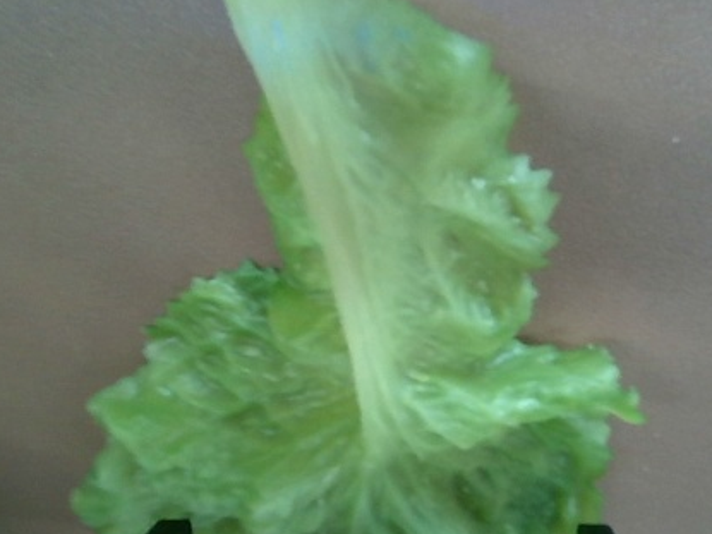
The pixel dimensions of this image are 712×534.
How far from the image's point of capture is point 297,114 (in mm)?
110

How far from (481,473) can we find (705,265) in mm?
65

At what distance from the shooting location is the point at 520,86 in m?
0.12

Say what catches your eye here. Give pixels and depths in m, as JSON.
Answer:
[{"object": "lettuce leaf", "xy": [380, 399], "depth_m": 0.125}]

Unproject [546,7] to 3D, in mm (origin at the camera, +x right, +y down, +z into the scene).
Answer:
(35, -47, 120)

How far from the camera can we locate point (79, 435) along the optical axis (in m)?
0.16

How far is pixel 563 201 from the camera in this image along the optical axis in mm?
130

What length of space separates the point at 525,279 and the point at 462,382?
0.02 meters

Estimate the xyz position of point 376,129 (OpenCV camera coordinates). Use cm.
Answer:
(0.4, -2.2, 11.0)

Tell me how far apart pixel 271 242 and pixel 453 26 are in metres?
0.06

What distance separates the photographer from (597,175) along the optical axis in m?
0.13

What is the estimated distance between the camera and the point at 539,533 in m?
0.15

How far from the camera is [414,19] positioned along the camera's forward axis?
10.9 cm

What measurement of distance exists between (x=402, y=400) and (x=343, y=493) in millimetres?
27

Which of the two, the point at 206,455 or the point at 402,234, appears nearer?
the point at 402,234

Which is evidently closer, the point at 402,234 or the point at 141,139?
the point at 402,234

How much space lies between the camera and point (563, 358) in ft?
0.45
